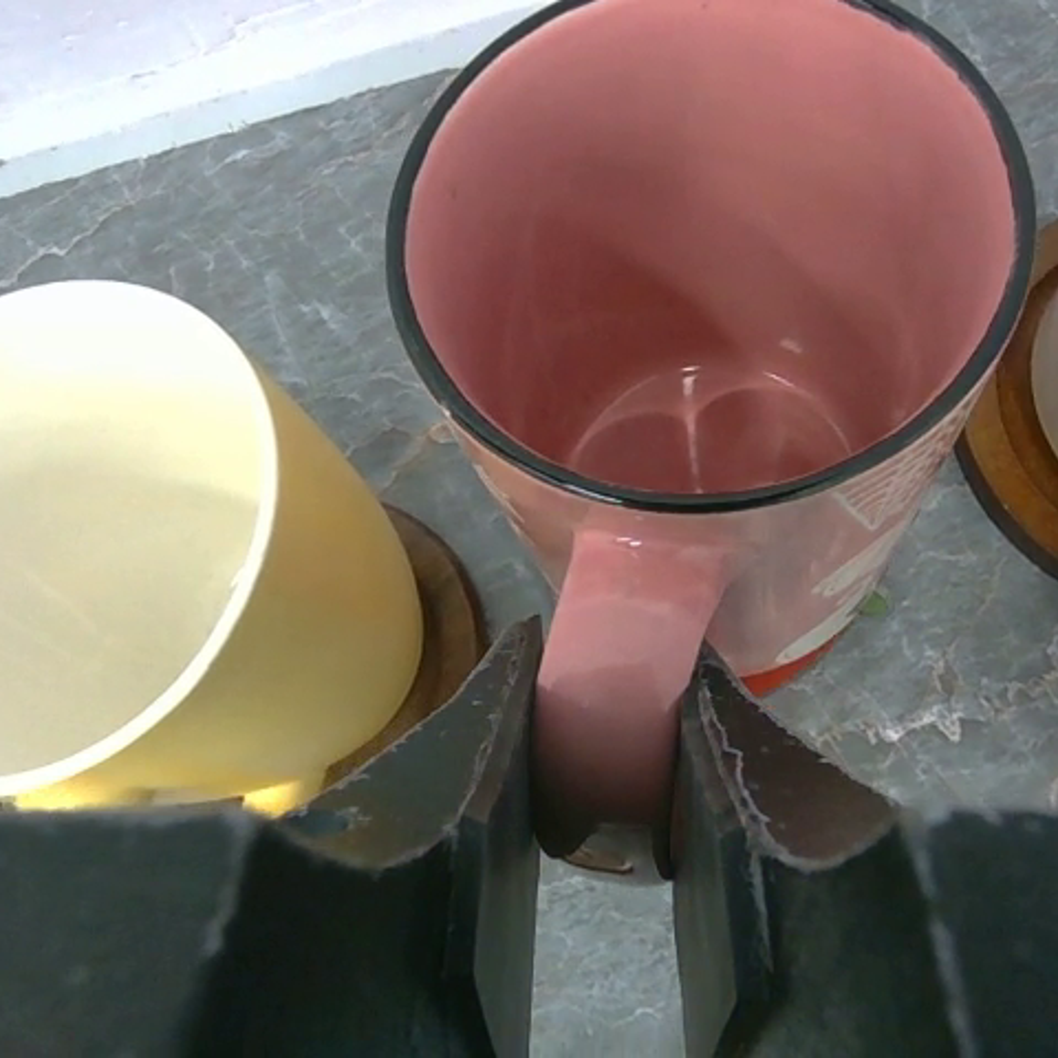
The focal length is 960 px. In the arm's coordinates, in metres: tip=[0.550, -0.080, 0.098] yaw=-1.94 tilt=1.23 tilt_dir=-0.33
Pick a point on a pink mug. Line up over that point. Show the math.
Pink mug: at (708, 214)
Where the gripper would land: (606, 639)
Gap right in the image ≈ 0.019 m
Gap up in the image ≈ 0.065 m
Image right, in the arm's axes = (cos(yaw), sin(yaw)) = (cos(-1.94), sin(-1.94)) = (-0.361, -0.933)
Image up, in the arm's axes = (-sin(yaw), cos(yaw)) = (0.933, -0.361)
Move = gap right · image right + gap up · image up = 0.019 · (-0.361, -0.933) + 0.065 · (0.933, -0.361) = (0.054, -0.041) m
Target = tip + move = (0.550, -0.080) + (0.054, -0.041) = (0.604, -0.121) m
Length of the move = √(0.054² + (-0.041)²) = 0.068 m
Lined up to begin with (within 0.02 m)? 0.068 ≥ 0.02, so no
